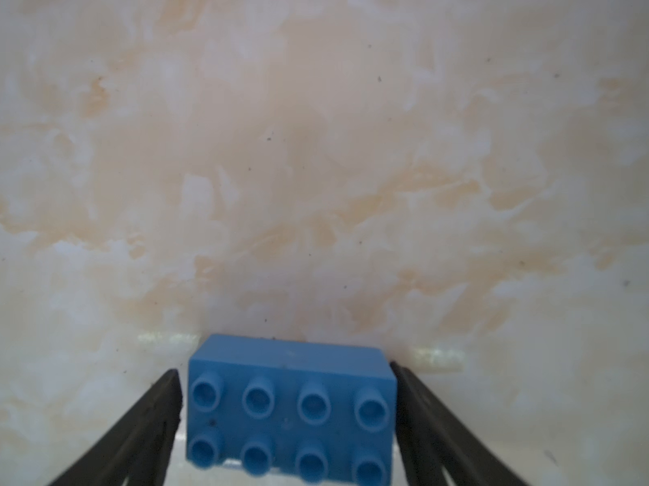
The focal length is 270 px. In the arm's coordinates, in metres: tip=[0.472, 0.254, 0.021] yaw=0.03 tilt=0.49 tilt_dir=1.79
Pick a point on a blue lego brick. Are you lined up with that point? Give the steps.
Blue lego brick: at (291, 407)
Where the gripper would land: (289, 390)
Gap right in the picture: about 0.002 m
Gap up in the picture: about 0.005 m (measured in the arm's xy plane; from this camera angle, the point appears below the landing spot)
Picture right, in the arm's axes = (cos(yaw), sin(yaw)) = (cos(0.03), sin(0.03)) = (1.000, 0.030)
Picture up, in the arm's axes = (-sin(yaw), cos(yaw)) = (-0.030, 1.000)
Move = gap right * picture right + gap up * picture up = 0.002 * (1.000, 0.030) + 0.005 * (-0.030, 1.000) = (0.002, 0.005) m
Target = tip + move = (0.472, 0.254) + (0.002, 0.005) = (0.474, 0.259) m
Length of the move = sqrt(0.002^2 + 0.005^2) = 0.005 m
Lined up (within 0.02 m)? 0.005 < 0.02, so yes
